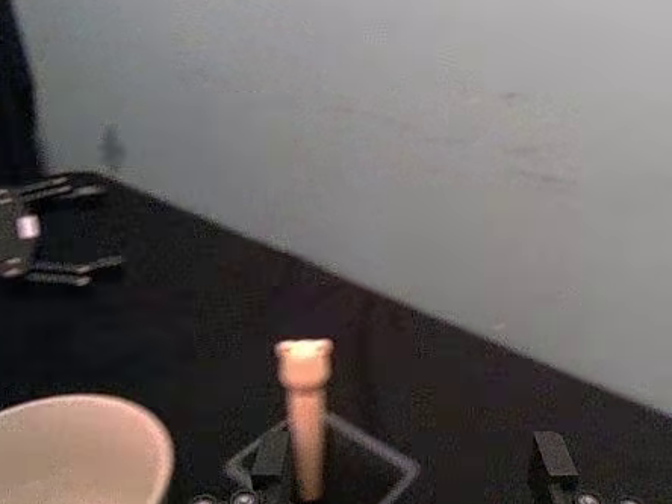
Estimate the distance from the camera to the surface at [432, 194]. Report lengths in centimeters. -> Around 53.5 cm
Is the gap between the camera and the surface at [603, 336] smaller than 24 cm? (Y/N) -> N
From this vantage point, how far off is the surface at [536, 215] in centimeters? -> Around 47.3 cm
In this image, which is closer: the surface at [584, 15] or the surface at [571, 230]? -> The surface at [584, 15]
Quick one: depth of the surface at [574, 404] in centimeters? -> Around 45.2 cm
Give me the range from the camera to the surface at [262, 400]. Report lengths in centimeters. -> Around 46.7 cm
